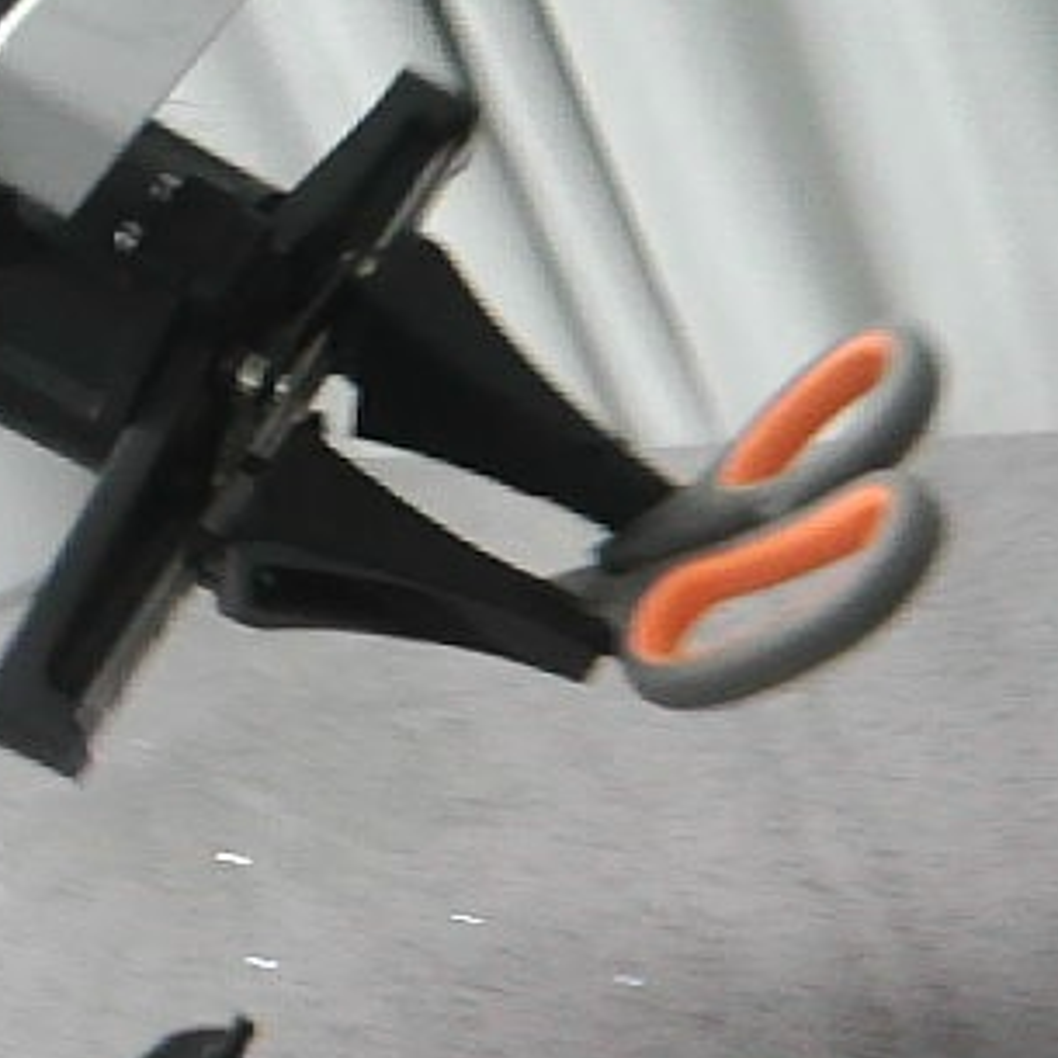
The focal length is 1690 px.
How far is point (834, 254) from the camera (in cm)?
79.6
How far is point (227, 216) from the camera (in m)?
0.301
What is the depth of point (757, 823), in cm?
57.9
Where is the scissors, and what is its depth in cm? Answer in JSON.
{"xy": [806, 497], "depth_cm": 31.0}
